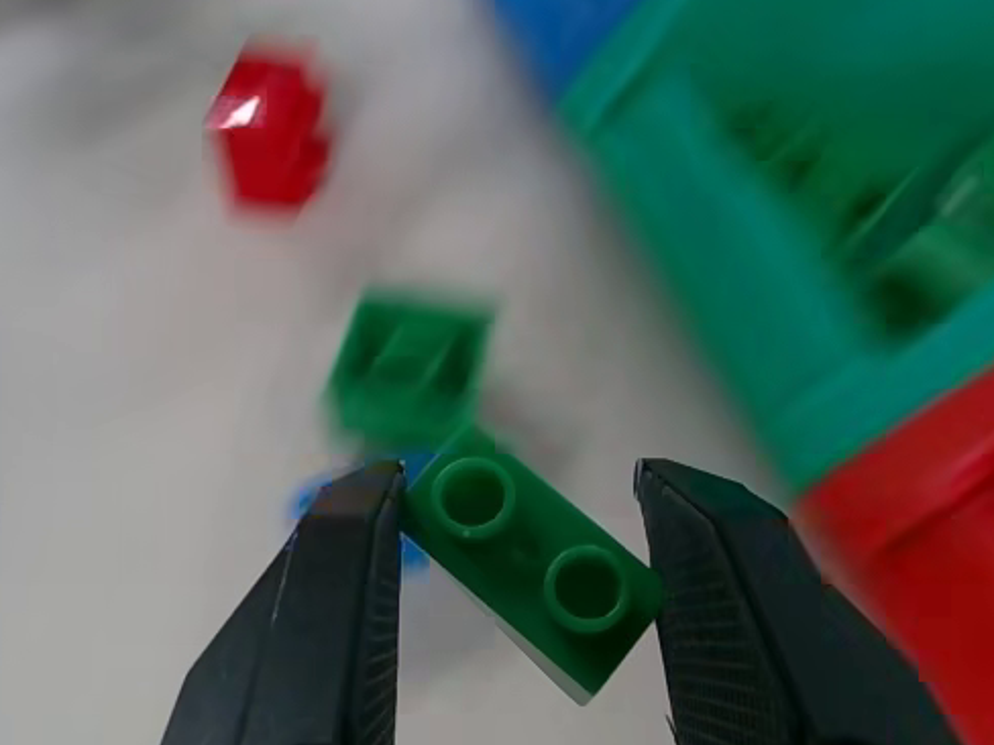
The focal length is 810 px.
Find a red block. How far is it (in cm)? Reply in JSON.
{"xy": [265, 115], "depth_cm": 20.8}
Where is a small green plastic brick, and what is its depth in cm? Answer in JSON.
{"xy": [573, 599], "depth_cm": 9.0}
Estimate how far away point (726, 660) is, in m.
0.070
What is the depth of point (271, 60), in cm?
21.7
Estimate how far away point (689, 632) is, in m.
0.085
